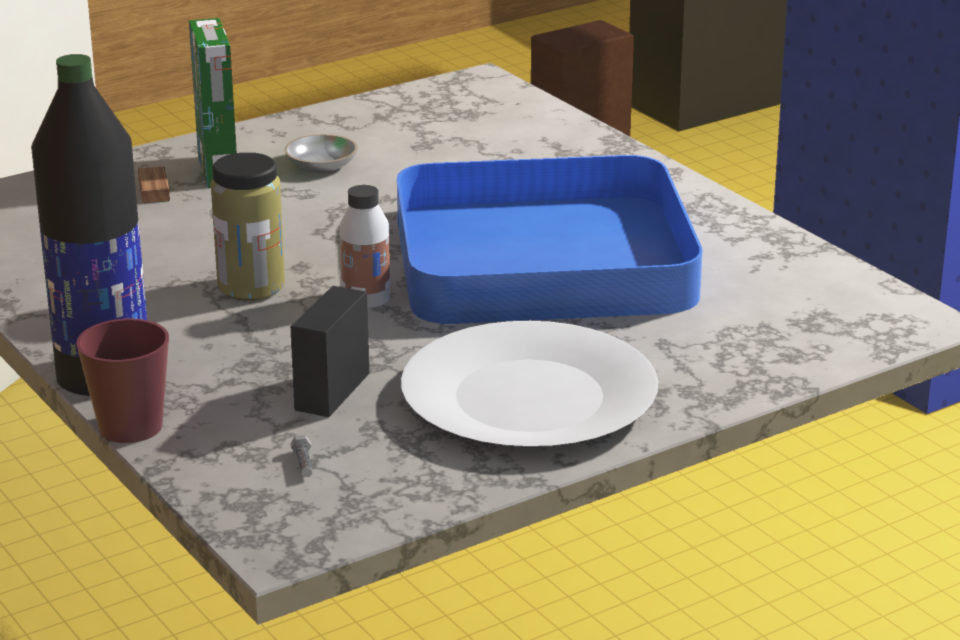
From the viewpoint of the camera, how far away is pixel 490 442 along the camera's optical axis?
182.7 centimetres

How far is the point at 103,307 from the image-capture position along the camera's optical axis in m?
1.900

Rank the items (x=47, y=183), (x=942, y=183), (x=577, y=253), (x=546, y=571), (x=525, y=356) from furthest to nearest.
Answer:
(x=942, y=183) → (x=546, y=571) → (x=577, y=253) → (x=525, y=356) → (x=47, y=183)

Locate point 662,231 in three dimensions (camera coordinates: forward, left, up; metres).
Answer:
(2.246, -0.194, 0.094)

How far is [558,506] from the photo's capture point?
1.808 meters

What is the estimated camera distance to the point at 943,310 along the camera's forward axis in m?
2.088

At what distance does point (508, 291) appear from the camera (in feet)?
6.741

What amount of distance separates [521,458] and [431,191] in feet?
1.758

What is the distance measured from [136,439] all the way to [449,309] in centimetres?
35.4

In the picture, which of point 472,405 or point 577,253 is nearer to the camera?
point 472,405

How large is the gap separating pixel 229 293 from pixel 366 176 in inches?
13.13

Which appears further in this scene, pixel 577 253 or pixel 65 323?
pixel 577 253

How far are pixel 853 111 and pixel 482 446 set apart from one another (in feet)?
5.566

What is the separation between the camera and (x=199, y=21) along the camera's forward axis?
235.4 cm

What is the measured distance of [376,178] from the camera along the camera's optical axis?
7.810ft

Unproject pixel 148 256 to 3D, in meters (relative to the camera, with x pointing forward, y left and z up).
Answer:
(2.202, 0.346, 0.066)

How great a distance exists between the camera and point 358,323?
1.929 metres
